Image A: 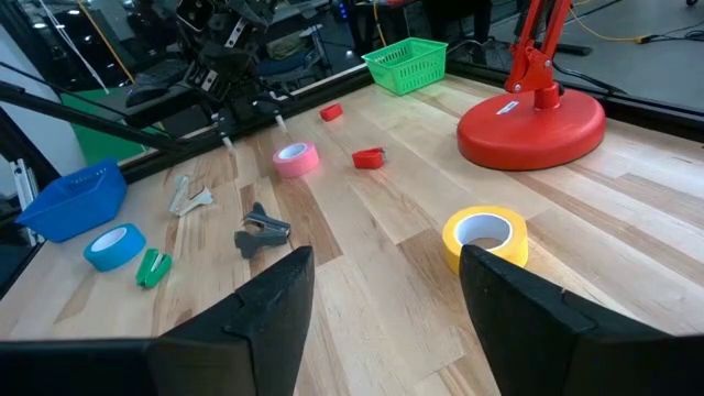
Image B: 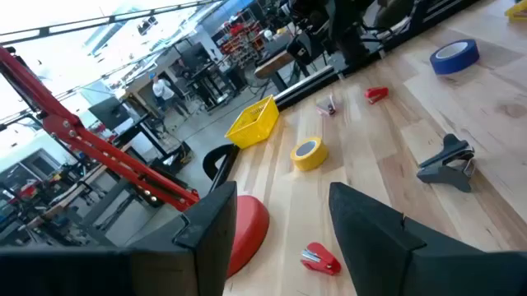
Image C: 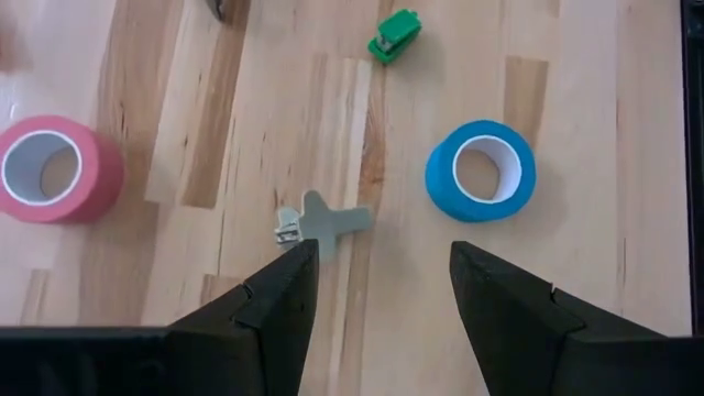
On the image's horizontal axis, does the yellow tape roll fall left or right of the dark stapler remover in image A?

right

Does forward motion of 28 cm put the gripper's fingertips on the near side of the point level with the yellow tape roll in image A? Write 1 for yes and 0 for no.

0

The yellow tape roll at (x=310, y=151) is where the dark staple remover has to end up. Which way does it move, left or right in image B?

left

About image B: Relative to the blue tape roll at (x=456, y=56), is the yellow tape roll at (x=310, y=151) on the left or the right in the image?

left

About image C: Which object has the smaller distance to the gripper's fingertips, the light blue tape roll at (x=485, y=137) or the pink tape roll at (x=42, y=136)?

light blue tape roll

